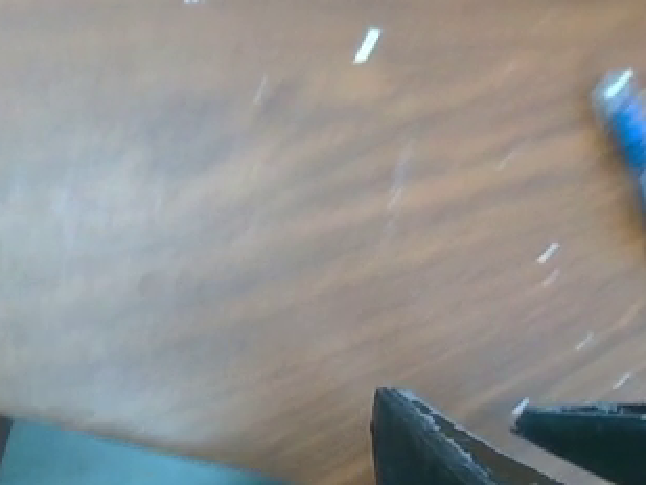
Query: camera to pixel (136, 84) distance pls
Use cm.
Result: 27.6 cm
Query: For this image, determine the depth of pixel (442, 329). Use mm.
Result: 333 mm
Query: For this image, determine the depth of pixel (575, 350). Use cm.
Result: 37.1 cm
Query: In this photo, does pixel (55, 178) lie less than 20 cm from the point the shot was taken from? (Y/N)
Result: N
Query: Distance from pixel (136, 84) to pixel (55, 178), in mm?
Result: 45 mm
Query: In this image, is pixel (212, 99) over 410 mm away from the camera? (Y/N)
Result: N
